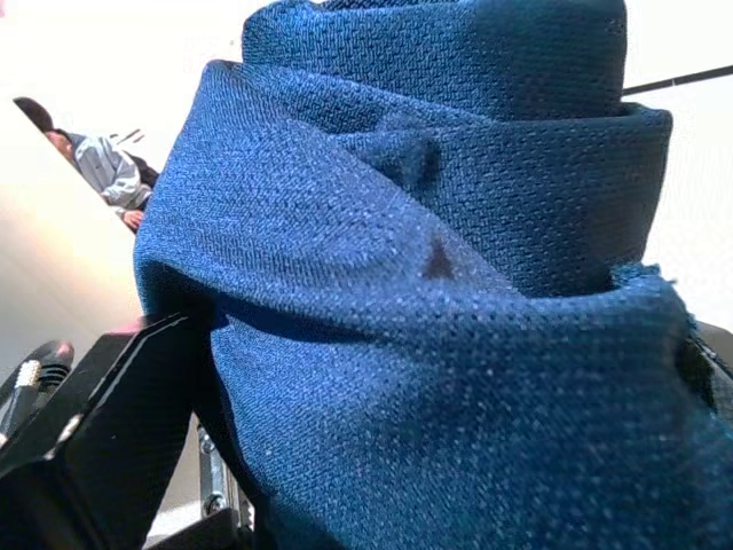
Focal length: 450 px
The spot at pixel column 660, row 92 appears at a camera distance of 152 cm.
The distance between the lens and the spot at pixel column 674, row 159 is 125 cm.
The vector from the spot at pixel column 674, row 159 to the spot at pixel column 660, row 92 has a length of 44 cm.
